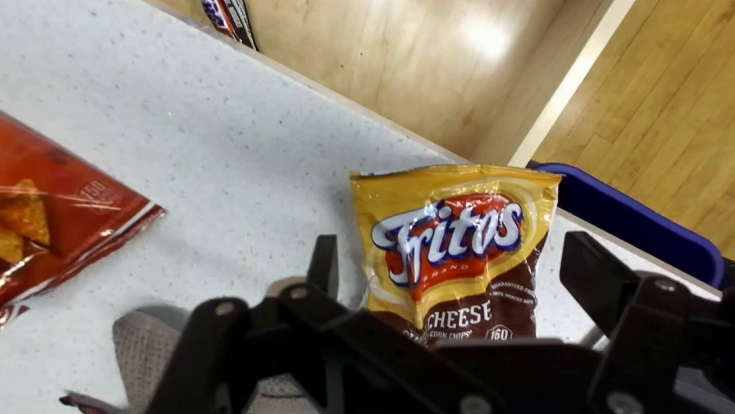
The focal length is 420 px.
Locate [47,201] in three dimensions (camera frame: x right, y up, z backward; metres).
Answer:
(-0.176, 0.003, -0.229)

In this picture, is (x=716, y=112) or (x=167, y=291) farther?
(x=716, y=112)

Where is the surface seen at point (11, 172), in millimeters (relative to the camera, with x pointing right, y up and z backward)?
(-190, 18, -224)

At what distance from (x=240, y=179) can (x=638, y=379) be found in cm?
21.6

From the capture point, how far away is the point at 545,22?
340mm

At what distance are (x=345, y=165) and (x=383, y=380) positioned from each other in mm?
174

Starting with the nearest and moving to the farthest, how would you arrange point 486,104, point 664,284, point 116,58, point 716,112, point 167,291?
point 664,284 < point 116,58 < point 167,291 < point 486,104 < point 716,112

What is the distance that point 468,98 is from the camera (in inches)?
14.53

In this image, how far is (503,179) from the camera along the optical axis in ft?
0.77

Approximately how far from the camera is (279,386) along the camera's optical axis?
27.3 centimetres

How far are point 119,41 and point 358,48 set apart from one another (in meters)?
0.19

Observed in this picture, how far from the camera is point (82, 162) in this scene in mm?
237

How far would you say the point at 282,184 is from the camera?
0.812ft

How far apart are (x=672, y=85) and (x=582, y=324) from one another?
39.73 inches

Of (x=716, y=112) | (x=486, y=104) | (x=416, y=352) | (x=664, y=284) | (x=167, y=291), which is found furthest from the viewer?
(x=716, y=112)

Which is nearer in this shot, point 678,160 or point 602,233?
point 602,233

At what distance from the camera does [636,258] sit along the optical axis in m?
0.27

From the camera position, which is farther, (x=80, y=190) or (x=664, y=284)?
(x=80, y=190)

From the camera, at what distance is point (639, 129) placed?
1.05 m

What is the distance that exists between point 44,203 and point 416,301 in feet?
0.69

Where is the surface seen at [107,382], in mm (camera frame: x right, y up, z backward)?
(-183, -122, -293)

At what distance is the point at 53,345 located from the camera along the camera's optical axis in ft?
0.94

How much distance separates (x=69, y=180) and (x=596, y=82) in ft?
3.65
